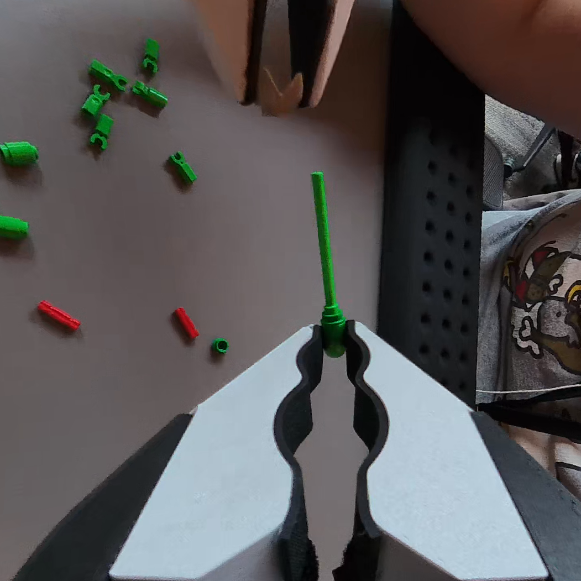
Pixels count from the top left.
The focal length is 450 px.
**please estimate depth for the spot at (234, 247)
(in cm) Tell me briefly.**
It's roughly 24.4 cm from the lens.

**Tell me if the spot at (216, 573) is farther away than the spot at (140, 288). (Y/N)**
N

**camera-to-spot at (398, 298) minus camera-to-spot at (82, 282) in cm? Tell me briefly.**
That's about 9.1 cm.

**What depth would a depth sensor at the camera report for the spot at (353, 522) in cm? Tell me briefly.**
That's 25.8 cm.

